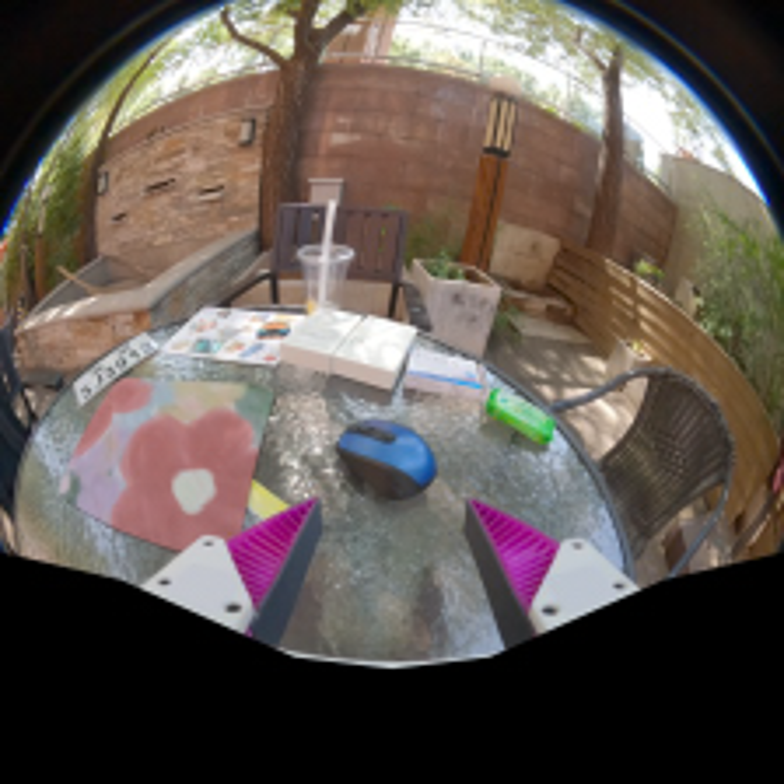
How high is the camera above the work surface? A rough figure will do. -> Approx. 22 centimeters.
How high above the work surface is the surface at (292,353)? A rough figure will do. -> Approx. 2 centimeters.
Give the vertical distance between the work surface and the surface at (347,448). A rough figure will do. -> Approx. 2 centimeters.
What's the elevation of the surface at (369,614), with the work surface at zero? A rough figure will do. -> Approx. 0 centimeters.
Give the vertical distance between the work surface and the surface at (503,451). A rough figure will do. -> Approx. 0 centimeters.
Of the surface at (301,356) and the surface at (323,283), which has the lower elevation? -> The surface at (301,356).
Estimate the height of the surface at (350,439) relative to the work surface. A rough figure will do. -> Approx. 2 centimeters.
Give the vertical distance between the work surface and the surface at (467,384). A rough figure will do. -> Approx. 2 centimeters.
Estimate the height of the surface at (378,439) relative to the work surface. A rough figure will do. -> Approx. 3 centimeters.
